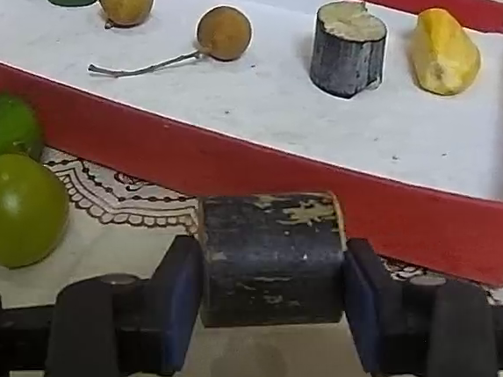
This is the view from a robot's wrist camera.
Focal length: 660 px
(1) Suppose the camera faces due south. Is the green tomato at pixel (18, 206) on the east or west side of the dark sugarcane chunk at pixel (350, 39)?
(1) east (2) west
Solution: 1
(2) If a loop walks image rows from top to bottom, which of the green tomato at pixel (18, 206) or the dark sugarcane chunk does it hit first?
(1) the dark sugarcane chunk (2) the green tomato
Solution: 1
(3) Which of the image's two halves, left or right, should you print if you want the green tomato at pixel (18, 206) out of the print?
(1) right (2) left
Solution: 1
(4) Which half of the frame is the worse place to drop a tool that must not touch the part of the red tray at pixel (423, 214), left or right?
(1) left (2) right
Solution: 2
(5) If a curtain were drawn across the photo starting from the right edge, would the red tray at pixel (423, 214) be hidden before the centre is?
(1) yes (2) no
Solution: 1
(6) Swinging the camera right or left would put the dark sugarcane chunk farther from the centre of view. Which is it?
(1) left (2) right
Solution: 1
